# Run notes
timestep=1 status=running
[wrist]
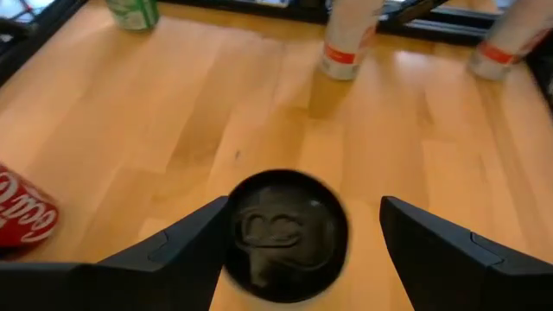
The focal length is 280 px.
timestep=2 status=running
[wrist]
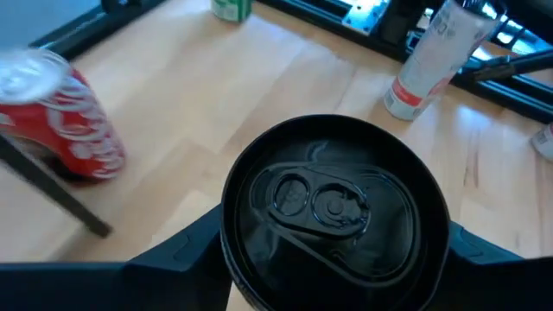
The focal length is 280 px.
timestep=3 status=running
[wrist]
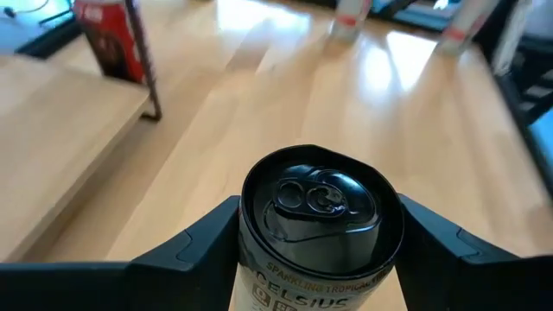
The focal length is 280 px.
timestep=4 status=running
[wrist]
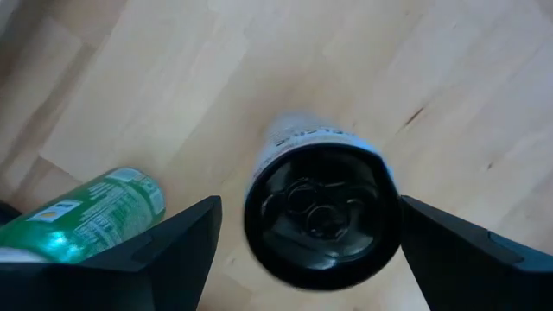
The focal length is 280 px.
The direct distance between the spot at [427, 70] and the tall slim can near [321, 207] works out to eight inches.
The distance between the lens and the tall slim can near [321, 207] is four inches.
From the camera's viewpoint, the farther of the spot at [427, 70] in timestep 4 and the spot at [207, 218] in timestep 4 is the spot at [427, 70] in timestep 4.
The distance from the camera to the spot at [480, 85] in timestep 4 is nine inches.
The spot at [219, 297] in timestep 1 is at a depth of nine inches.
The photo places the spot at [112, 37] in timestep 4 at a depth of nine inches.
